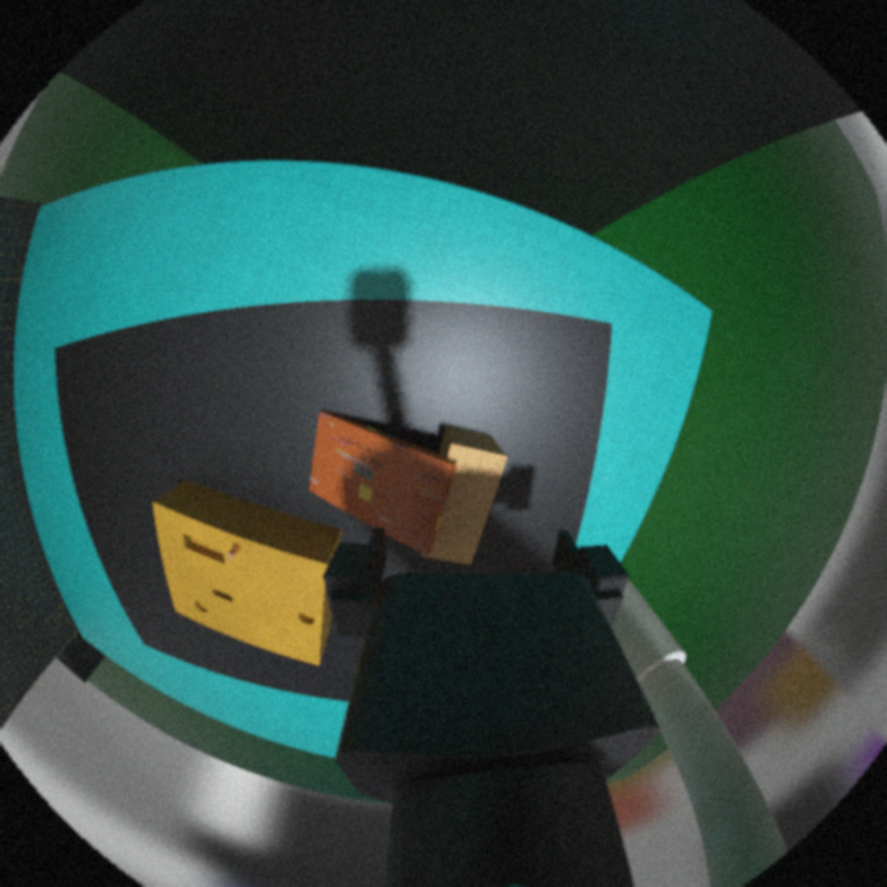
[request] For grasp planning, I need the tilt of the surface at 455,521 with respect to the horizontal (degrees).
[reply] 0
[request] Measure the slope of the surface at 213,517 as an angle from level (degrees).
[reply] 89
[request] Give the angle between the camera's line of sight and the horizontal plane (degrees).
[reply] 74
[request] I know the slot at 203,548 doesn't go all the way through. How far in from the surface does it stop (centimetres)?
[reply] 1
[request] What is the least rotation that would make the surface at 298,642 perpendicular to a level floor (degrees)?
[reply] 90
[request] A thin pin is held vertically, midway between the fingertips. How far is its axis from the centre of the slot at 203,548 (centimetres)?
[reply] 19
